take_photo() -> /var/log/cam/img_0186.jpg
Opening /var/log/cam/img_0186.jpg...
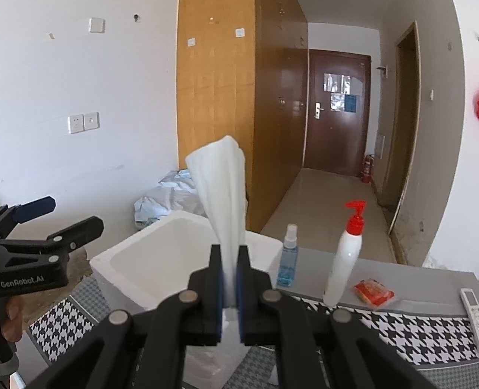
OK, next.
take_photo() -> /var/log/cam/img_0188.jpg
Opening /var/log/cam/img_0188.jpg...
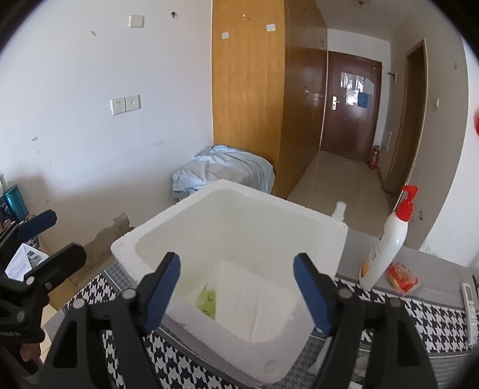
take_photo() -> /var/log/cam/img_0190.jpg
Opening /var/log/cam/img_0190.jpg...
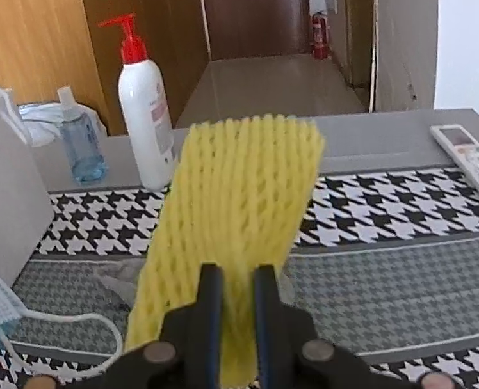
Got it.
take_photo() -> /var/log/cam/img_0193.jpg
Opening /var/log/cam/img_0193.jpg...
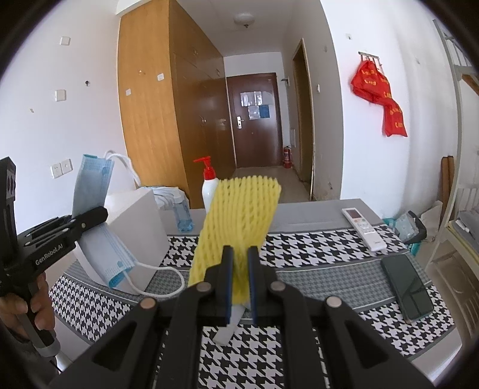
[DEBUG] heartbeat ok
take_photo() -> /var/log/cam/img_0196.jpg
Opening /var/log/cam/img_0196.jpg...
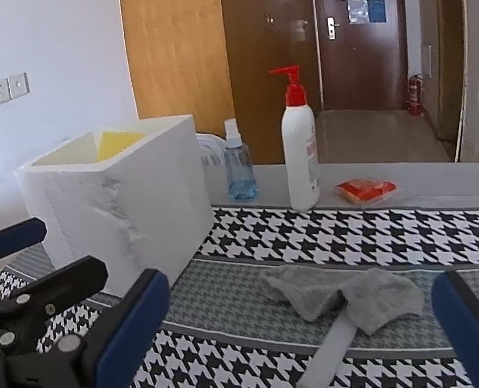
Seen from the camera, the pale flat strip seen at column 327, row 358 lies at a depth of 240 millimetres.
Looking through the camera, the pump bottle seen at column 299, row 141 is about 422 millimetres away.
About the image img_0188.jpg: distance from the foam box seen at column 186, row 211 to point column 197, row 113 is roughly 1298 millimetres
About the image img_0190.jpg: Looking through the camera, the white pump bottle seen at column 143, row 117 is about 406 millimetres away.
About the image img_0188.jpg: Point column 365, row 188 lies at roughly 2189 millimetres from the camera.
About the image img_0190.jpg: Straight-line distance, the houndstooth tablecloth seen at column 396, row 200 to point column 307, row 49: 3668 millimetres.
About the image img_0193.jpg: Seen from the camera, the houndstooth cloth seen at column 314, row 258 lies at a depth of 349 millimetres.
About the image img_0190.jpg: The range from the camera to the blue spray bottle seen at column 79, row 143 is 461 millimetres.
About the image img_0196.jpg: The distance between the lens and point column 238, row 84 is 1570 millimetres.
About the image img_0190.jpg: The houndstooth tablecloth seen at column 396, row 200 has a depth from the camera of 382 millimetres.
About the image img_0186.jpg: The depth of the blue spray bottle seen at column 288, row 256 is 400 millimetres.
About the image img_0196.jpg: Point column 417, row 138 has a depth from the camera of 2596 millimetres.
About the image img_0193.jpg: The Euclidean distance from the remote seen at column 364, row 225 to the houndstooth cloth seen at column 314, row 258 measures 173 millimetres.
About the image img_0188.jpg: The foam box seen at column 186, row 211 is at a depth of 212 millimetres.
